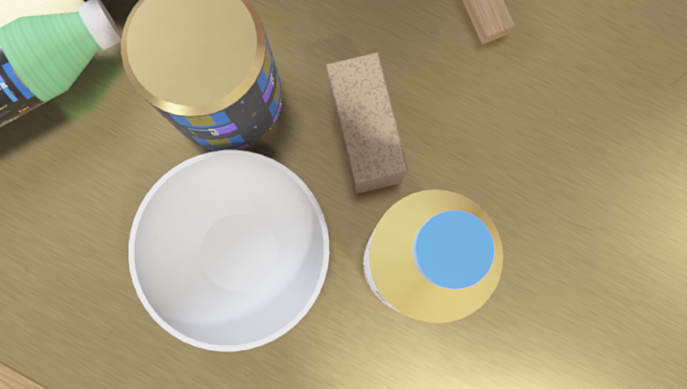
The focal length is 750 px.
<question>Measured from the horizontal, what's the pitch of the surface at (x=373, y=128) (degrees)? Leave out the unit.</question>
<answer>0</answer>
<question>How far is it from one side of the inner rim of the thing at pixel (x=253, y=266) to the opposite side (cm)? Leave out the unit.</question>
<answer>11.0</answer>
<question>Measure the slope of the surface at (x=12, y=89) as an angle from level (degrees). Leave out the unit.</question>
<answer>47</answer>
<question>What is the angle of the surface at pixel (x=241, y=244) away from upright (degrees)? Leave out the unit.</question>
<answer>90</answer>
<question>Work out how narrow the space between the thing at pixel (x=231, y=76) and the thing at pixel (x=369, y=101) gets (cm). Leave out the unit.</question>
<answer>3.0</answer>
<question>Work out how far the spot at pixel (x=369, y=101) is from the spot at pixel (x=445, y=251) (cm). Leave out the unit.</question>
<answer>16.6</answer>
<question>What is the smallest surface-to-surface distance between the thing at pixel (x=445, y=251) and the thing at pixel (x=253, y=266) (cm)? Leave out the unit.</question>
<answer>2.1</answer>
